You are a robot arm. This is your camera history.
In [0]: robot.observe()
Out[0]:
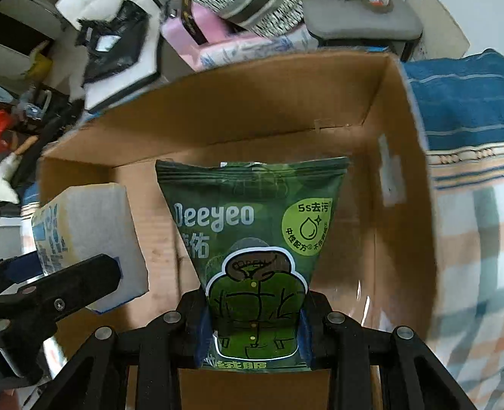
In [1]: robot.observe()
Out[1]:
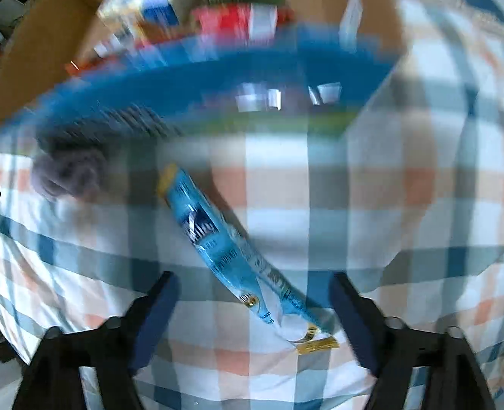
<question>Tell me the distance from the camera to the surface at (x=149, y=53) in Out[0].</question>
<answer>68.8 cm</answer>
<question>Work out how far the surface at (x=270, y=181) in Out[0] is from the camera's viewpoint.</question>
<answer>8.5 cm</answer>
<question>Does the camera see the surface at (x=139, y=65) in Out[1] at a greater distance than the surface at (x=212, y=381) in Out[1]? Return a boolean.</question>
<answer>False</answer>
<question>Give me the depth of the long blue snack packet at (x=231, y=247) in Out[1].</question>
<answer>14.0 cm</answer>
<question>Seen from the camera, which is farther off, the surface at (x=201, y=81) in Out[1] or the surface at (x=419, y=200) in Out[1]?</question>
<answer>The surface at (x=419, y=200) in Out[1]</answer>
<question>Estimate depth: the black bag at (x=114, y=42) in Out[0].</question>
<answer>67.4 cm</answer>
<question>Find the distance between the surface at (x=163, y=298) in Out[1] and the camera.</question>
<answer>9.1 cm</answer>
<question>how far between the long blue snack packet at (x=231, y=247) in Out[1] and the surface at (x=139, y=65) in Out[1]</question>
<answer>10.9 cm</answer>
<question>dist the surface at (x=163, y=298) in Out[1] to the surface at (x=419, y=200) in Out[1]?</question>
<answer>16.9 cm</answer>
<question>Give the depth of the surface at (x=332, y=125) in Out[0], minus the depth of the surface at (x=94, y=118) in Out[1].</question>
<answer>8.1 cm</answer>
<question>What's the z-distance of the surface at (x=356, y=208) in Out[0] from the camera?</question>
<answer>19.1 cm</answer>
